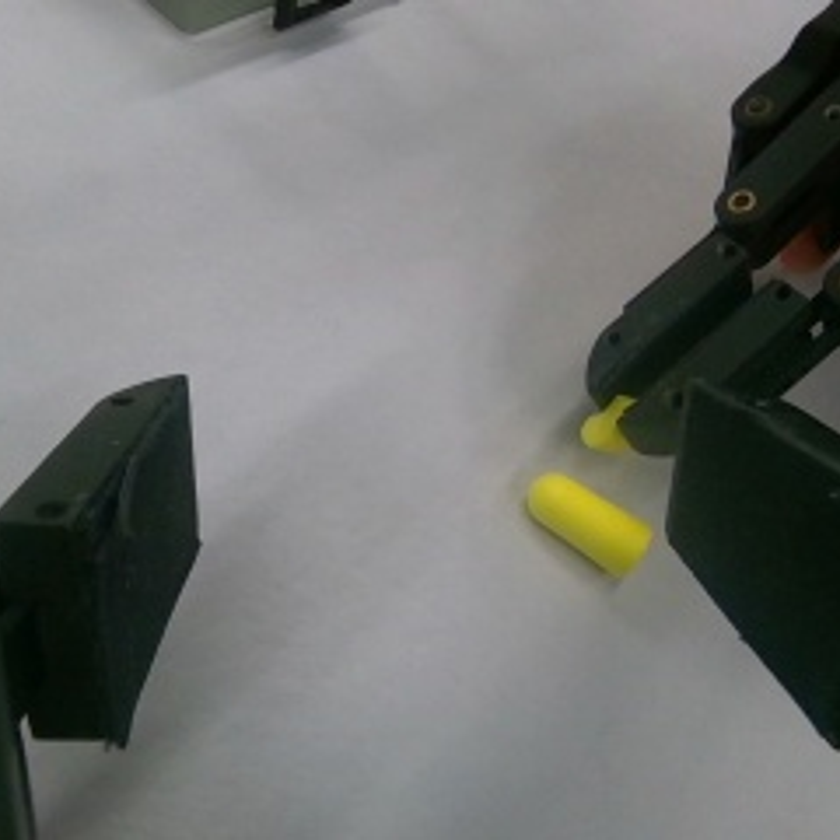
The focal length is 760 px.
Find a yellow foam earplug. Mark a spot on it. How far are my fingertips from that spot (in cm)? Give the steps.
Where the fingertips would meet: at (424, 433), depth ≈ 11.2 cm
Yellow foam earplug: at (589, 523), depth ≈ 15.3 cm
Ahead = object depth - fingertip depth = 15.3 - 11.2 = 4.1 cm
Right of the fingertips ≈ 3.7 cm
Down from the fingertips ≈ 1.9 cm
Distance = √(ahead² + right² + down²) = √(4.1² + 3.7² + 1.9²) = 5.8 cm
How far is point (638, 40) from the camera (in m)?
0.272
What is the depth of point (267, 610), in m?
0.134
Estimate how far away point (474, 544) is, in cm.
15.3
